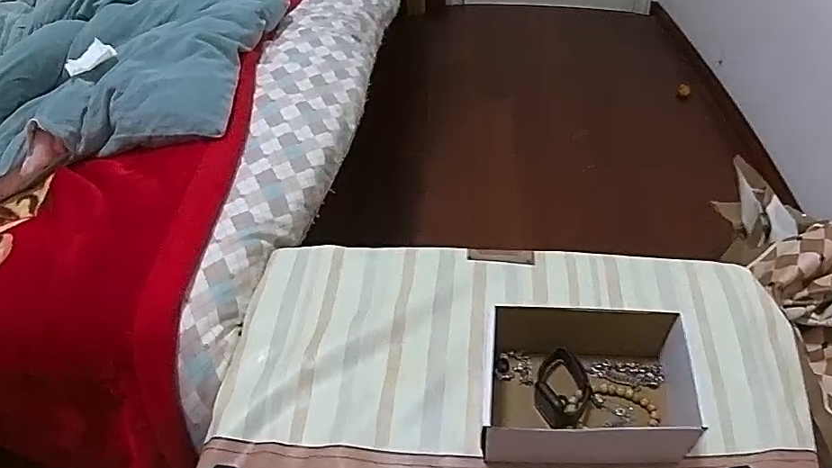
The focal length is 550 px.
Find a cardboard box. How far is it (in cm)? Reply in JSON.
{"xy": [517, 437], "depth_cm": 41.8}
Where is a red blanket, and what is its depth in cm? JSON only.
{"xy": [26, 328], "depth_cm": 47.9}
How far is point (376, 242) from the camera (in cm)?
125.6
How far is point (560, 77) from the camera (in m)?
1.776
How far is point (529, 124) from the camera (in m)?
1.576
